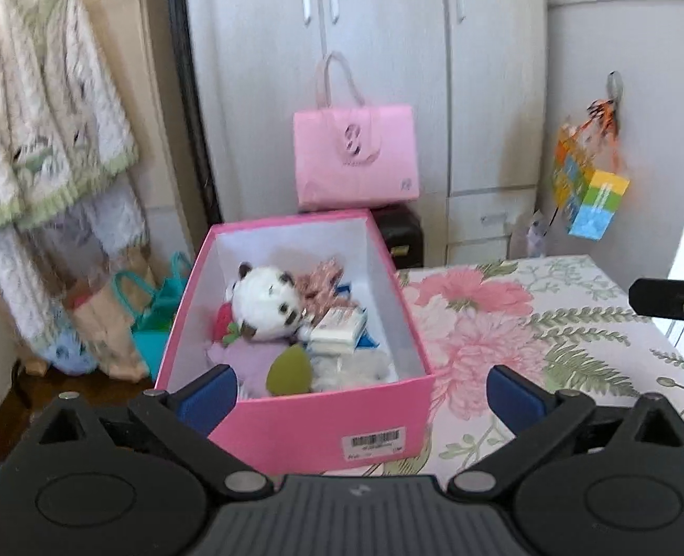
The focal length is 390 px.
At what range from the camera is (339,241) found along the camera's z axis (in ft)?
1.661

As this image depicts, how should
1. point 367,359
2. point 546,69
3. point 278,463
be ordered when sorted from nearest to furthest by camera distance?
point 278,463
point 367,359
point 546,69

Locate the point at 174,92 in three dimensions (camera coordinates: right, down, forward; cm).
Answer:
(-55.3, -60.4, 109.1)

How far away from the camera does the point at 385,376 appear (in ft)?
1.240

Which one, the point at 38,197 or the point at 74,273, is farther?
the point at 74,273

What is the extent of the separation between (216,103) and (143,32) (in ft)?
1.202

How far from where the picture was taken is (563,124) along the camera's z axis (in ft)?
3.294

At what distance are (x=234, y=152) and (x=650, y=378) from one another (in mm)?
1076

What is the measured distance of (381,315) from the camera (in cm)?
46.1

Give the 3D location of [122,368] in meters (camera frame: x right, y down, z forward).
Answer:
(-0.687, 0.281, 1.064)

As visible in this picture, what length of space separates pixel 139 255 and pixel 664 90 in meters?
1.527

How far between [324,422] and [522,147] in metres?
1.188

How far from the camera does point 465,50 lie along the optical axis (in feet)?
3.136

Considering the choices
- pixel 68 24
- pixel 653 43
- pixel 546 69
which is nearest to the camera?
pixel 653 43

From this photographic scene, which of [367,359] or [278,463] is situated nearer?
[278,463]

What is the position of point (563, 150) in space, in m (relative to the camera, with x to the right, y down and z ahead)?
(0.606, -0.352, 0.911)

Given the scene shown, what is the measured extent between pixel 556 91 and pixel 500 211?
1.521 ft

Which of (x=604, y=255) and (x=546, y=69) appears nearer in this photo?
(x=604, y=255)

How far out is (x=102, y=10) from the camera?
0.809m

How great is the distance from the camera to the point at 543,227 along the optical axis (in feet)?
3.994

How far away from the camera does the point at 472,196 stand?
3.986ft

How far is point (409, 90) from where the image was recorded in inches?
39.67

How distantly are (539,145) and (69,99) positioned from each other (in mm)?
1439
